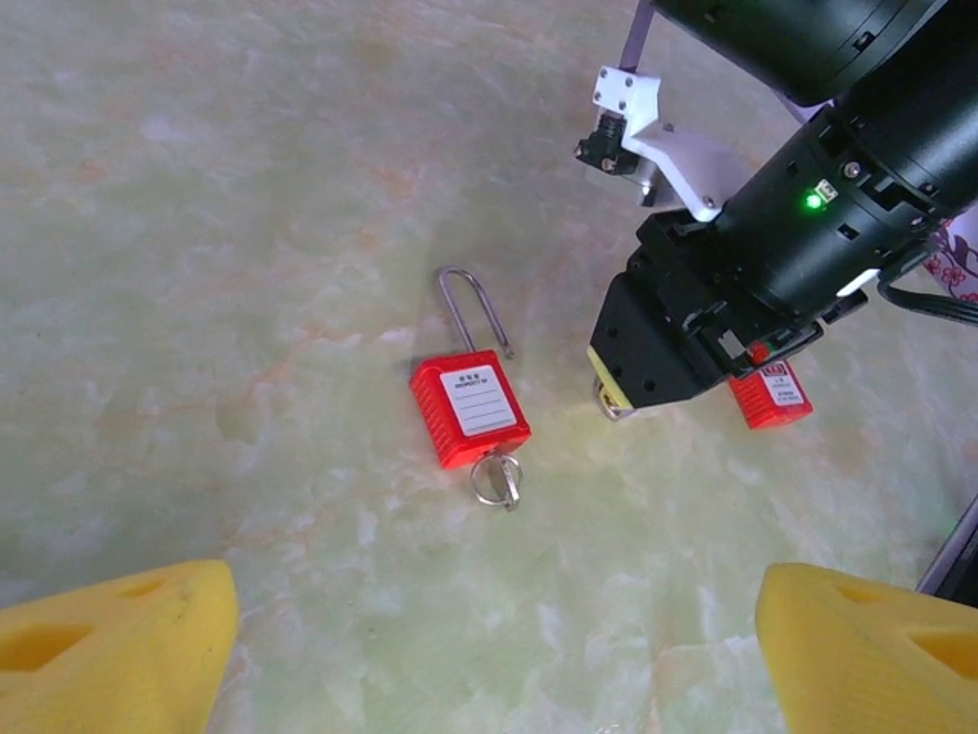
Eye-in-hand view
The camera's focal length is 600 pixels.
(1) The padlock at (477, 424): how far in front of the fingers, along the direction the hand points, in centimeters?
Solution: 14.2 cm
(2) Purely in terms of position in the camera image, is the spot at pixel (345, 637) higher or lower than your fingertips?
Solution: lower
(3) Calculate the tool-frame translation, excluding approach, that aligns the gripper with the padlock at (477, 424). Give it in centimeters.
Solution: 0.9 cm left and 7.3 cm down
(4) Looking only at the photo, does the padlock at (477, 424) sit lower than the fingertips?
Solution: no
